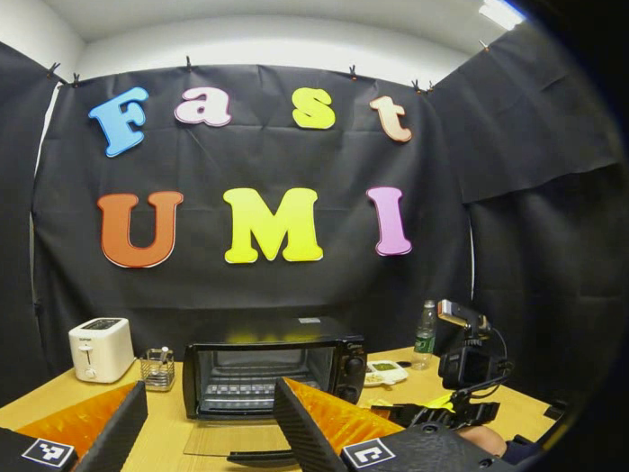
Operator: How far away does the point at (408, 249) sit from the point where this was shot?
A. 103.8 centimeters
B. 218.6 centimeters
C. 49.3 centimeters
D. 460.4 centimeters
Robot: A
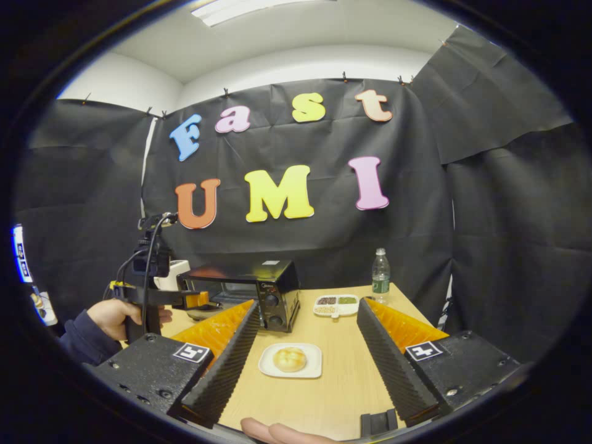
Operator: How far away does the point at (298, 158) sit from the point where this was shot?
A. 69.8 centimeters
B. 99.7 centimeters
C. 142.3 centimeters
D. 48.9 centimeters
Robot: B
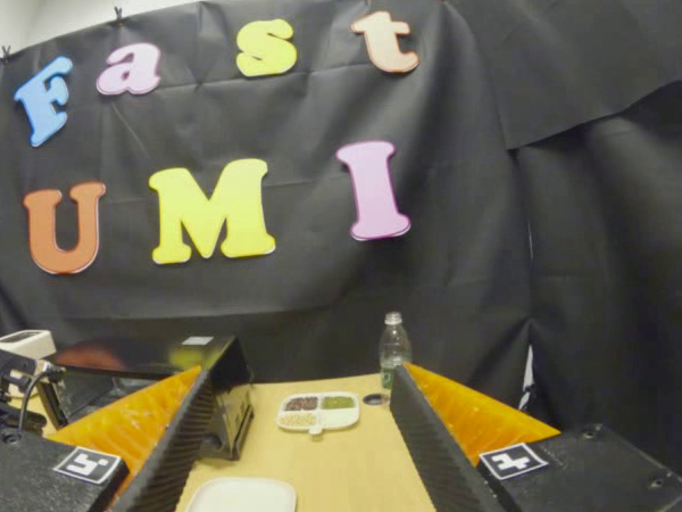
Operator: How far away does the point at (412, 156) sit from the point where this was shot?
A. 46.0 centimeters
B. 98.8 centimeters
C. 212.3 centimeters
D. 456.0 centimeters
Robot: B
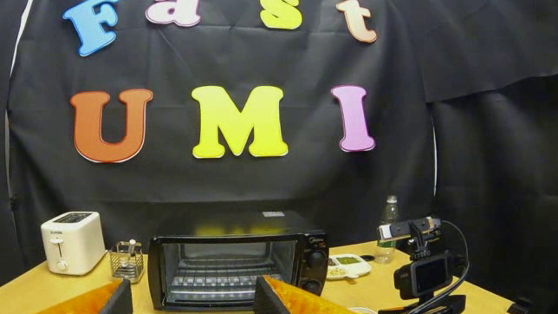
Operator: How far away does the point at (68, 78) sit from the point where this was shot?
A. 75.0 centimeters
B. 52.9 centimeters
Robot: A
